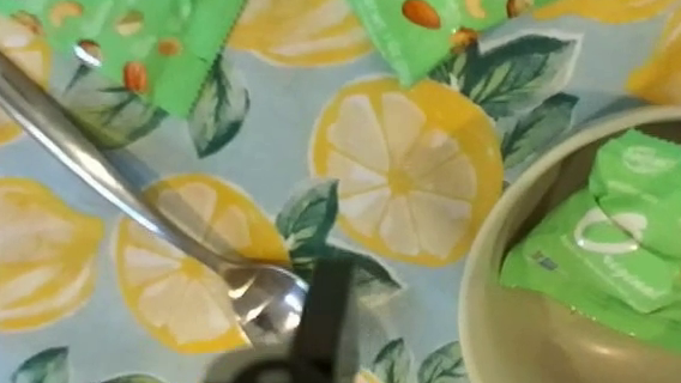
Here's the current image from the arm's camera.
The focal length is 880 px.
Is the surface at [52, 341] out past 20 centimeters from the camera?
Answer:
yes
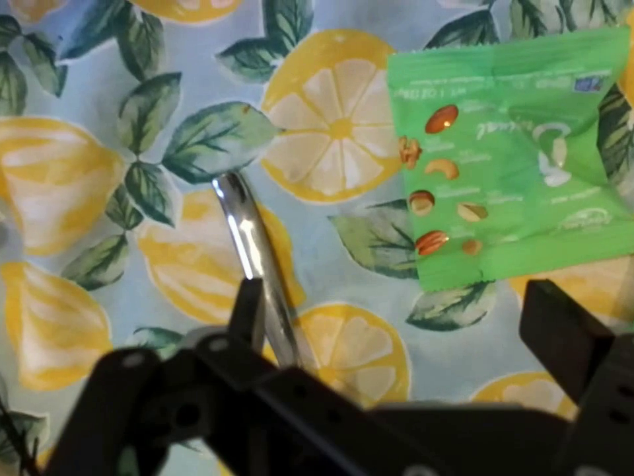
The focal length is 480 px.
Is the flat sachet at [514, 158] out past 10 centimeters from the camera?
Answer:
yes
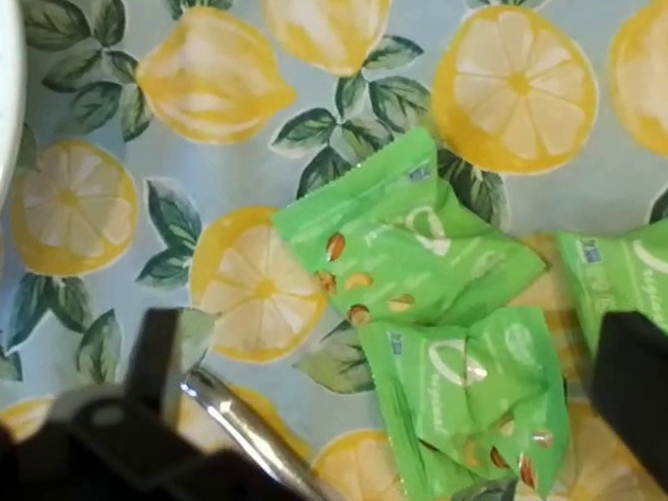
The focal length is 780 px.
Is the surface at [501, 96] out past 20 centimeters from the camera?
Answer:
yes
